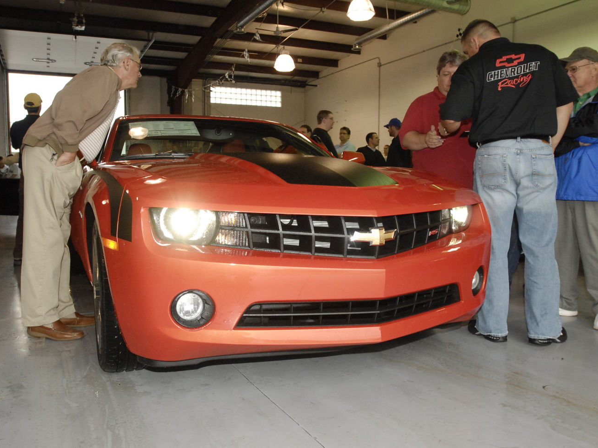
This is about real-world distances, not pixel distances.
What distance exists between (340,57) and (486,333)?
14.4 metres

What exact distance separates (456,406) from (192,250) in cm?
104

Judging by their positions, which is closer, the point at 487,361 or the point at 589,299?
the point at 487,361

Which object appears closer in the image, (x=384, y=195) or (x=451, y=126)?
(x=384, y=195)

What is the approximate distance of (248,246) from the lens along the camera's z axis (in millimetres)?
1689

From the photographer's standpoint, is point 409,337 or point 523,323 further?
point 523,323

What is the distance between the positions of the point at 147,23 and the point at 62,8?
1.98 metres

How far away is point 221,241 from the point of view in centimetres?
169

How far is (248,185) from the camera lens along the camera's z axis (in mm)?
1745

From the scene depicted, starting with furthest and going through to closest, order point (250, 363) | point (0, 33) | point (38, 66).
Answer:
point (38, 66), point (0, 33), point (250, 363)

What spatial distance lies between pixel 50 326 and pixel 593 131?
2.95 metres

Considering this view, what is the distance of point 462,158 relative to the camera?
2942mm

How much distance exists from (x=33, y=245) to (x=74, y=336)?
0.48 meters

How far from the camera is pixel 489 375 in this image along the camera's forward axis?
199 centimetres

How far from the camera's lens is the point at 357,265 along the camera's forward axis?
1683mm

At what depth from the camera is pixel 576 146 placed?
275 centimetres

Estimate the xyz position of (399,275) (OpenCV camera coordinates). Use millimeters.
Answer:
(350, 179, 1739)

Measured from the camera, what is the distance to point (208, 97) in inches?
677

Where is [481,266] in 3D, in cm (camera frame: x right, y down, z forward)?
(77, 18, 211)

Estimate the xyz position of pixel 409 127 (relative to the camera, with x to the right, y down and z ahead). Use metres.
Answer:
(0.67, -0.59, 3.04)

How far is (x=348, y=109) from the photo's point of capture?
15208mm

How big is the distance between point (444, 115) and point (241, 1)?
8.77 m

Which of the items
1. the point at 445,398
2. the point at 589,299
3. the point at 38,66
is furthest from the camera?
the point at 38,66
